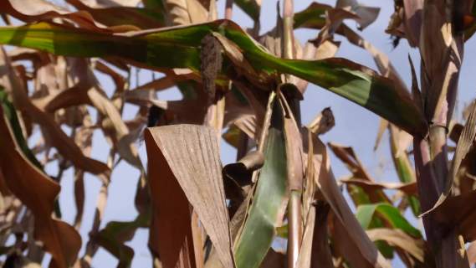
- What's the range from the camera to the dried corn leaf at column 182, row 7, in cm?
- About 225.0 centimetres from the camera.
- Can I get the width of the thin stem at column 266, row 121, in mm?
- 10 millimetres or so.
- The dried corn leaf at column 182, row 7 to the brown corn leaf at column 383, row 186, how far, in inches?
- About 21.5 inches.
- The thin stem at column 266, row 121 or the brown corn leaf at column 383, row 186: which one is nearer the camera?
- That would be the thin stem.
